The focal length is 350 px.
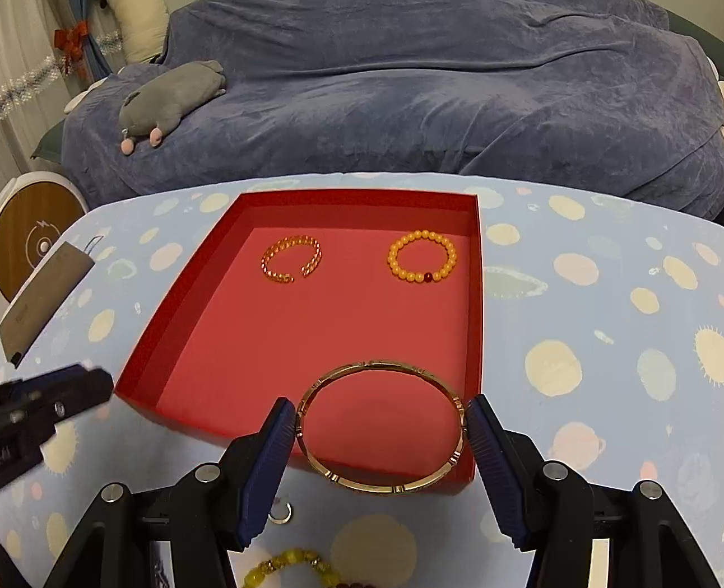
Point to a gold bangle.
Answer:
[380, 427]

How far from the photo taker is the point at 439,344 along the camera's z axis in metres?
0.251

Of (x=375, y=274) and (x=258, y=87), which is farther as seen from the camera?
(x=258, y=87)

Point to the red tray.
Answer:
(469, 301)

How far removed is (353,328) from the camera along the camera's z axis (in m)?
0.272

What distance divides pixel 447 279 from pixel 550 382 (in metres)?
0.123

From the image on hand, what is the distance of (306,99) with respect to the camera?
84.2 centimetres

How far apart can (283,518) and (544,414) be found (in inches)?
7.34

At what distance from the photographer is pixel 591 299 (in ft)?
0.853

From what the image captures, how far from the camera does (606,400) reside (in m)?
0.200

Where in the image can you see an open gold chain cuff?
[291, 262]

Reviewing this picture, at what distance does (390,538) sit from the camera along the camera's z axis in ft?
0.554

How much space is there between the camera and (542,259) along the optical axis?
0.298 meters

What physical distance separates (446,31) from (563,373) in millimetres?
1137

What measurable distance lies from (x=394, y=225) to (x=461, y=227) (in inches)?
2.57

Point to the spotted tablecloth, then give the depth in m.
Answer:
[632, 334], 0.230 m

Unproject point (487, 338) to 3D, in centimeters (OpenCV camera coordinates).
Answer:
(9.6, 3.3, 25.1)

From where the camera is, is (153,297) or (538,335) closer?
(538,335)

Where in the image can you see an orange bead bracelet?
(423,262)

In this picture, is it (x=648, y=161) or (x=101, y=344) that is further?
(x=648, y=161)

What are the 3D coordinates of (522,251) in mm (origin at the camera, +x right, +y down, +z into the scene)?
(153, -43, 307)

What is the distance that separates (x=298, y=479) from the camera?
0.198 m
